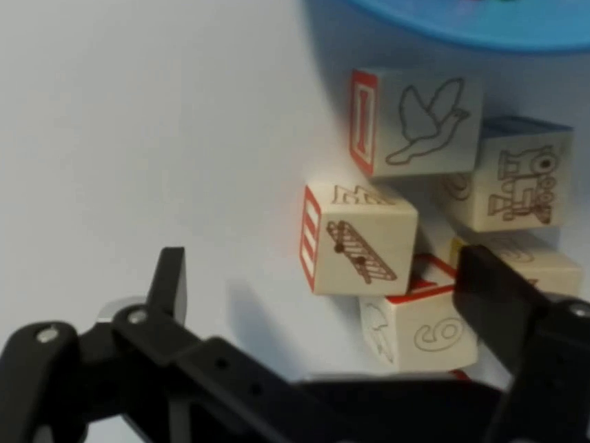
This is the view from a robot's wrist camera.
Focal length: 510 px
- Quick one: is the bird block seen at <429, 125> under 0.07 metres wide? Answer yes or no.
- yes
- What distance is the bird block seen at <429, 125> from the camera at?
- ~0.144 metres
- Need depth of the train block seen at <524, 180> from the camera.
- ~0.151 metres
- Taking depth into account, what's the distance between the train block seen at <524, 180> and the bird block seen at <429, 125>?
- ~0.035 metres
